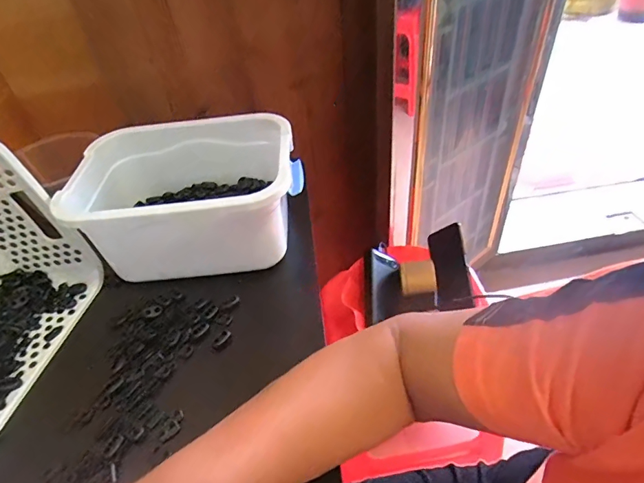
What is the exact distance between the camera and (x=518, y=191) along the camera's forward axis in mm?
1535

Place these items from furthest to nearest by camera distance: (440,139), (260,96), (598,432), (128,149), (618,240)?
(618,240) > (440,139) > (260,96) > (128,149) > (598,432)

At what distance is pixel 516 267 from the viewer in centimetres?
131.5

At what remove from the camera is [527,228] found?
5.502 ft

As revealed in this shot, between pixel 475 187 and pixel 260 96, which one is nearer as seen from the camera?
pixel 260 96

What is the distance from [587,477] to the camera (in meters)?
0.224

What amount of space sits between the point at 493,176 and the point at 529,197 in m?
0.646

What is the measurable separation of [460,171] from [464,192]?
70 mm

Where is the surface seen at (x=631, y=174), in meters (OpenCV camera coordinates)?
(1.127, -0.245, 1.541)

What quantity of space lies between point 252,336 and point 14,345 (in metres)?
0.255

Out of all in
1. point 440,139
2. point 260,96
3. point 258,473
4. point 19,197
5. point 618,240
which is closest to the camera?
point 258,473

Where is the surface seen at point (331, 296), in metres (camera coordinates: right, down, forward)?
(0.018, 0.105, 0.803)

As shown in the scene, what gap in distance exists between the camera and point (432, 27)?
67.2 cm

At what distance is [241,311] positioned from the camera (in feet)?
1.496

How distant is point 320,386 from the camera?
0.961 ft

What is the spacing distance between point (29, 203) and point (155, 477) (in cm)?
34.6

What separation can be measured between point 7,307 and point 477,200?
0.926 meters

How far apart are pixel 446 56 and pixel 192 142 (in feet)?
1.456

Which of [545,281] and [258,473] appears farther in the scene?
[545,281]

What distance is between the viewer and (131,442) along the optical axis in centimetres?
36.3

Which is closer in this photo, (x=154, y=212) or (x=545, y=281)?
(x=154, y=212)

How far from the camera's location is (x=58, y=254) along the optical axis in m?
0.500

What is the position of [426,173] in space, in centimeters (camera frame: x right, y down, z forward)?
(20.8, -13.4, 83.9)
